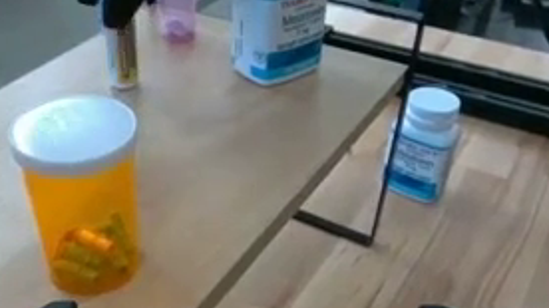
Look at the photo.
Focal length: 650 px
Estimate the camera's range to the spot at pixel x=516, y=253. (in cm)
Looks like 50.0 centimetres.

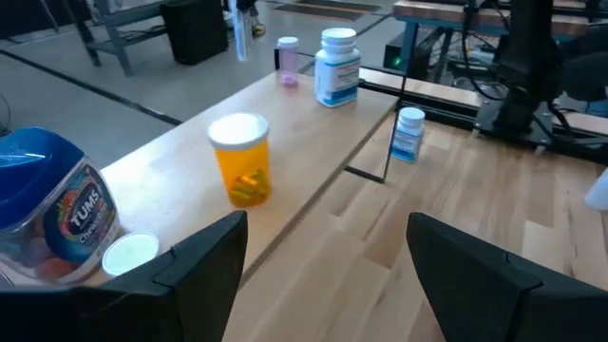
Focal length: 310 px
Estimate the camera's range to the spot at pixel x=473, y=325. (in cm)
Looks like 7.3 centimetres.

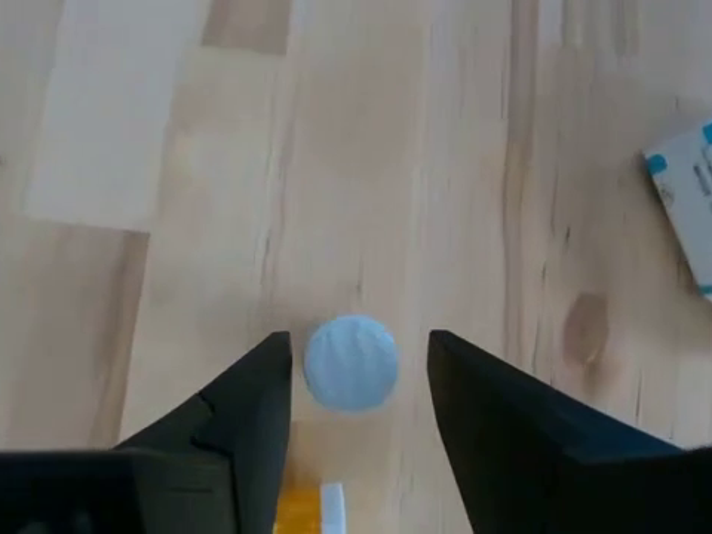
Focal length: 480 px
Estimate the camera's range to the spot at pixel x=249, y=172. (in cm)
Looks like 16.6 centimetres.

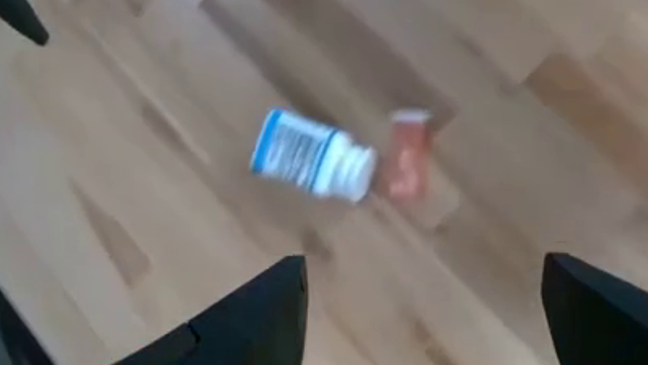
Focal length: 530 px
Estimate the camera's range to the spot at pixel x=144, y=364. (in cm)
Looks like 6.5 centimetres.

